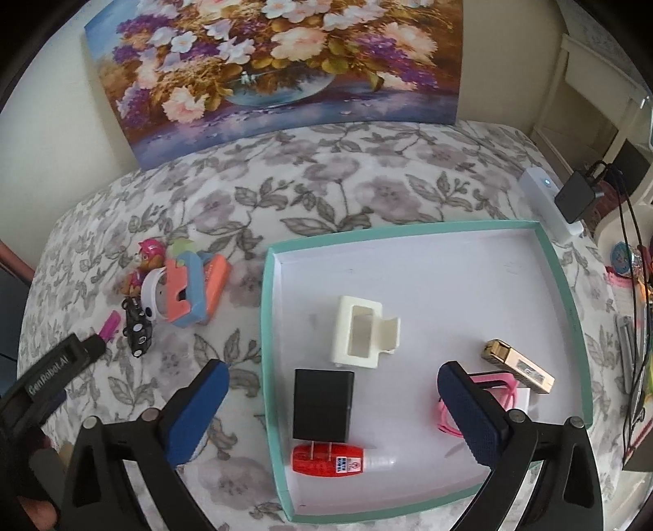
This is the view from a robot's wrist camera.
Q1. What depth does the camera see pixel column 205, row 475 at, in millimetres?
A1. ~162 millimetres.

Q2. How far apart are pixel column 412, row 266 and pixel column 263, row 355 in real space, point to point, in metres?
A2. ~0.150 metres.

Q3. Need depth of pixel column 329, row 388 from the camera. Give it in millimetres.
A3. ~161 millimetres.

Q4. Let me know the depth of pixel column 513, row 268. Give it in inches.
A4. ~8.4 inches.

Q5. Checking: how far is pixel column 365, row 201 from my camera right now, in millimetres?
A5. ~263 millimetres.

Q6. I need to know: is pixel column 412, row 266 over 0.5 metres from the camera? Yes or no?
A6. No.

